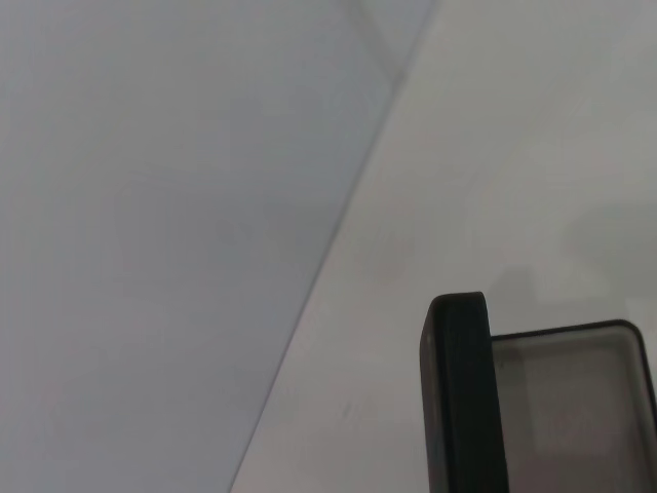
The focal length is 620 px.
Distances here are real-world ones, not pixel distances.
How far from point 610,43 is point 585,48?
0.052 feet

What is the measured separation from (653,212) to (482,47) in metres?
0.208

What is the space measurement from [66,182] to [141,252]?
0.057 metres

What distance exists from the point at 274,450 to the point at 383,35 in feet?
1.005

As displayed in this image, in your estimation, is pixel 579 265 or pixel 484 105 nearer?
pixel 579 265

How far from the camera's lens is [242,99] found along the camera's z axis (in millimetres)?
376

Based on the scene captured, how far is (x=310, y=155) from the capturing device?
1.394ft

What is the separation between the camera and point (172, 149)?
34.7 centimetres

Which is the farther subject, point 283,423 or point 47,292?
point 283,423

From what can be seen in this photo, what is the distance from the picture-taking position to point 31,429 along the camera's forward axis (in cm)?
31.9

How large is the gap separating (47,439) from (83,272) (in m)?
0.087

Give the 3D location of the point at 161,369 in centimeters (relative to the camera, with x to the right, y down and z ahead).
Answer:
(-9.4, 7.1, 37.0)

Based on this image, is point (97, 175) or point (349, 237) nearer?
point (97, 175)

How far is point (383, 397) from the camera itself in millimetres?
390

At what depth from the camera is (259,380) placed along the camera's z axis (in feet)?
1.416

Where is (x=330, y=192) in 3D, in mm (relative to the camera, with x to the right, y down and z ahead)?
(6, -41, 450)

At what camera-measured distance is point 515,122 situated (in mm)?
437

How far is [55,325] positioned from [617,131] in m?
0.344

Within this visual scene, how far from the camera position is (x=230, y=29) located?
0.363 meters

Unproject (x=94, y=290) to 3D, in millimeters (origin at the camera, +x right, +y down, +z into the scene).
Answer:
(-120, 22, 333)

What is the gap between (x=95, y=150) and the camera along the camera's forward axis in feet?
1.054
